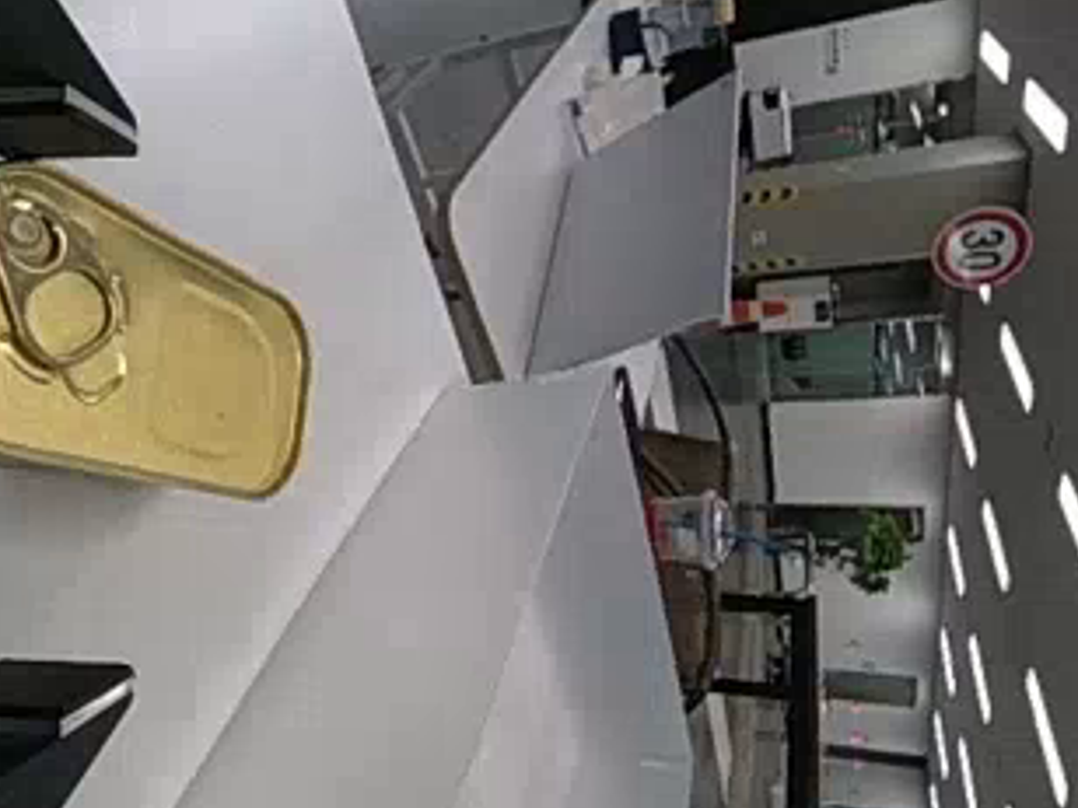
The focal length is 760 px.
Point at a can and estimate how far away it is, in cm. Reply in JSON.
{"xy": [75, 348], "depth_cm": 15.0}
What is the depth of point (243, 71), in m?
0.269
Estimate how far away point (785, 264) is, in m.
7.403
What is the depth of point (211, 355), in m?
0.183
